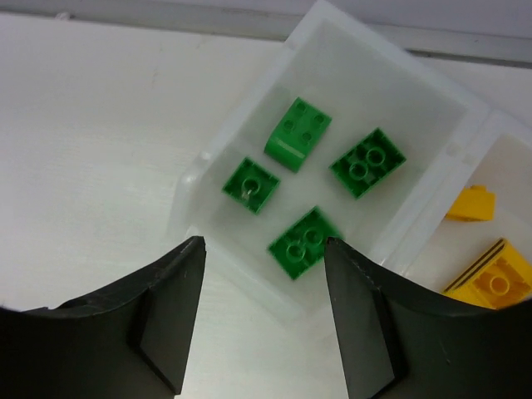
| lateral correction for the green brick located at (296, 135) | Right |
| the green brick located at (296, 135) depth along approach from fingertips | 0.111 m |
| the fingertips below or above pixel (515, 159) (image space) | Below |
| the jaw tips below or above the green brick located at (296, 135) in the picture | Below |
